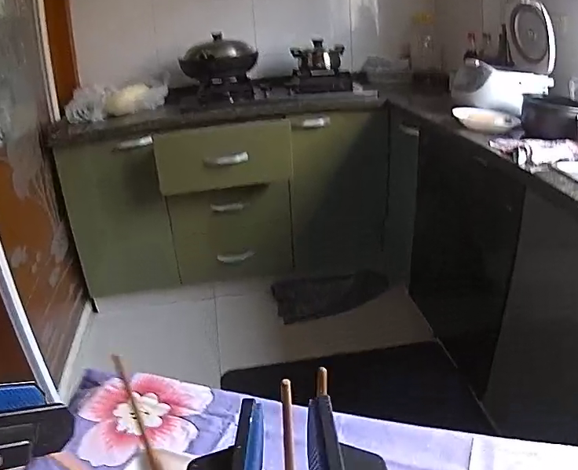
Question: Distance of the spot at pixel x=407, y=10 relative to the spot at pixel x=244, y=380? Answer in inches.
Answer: 74.7 in

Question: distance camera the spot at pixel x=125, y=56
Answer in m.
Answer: 2.077 m

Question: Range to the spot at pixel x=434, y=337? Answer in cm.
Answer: 172.3 cm

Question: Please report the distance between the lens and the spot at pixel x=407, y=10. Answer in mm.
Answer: 2206 mm

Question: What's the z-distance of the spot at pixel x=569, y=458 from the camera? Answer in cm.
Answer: 39.2 cm

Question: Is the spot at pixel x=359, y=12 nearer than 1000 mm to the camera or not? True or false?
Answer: false

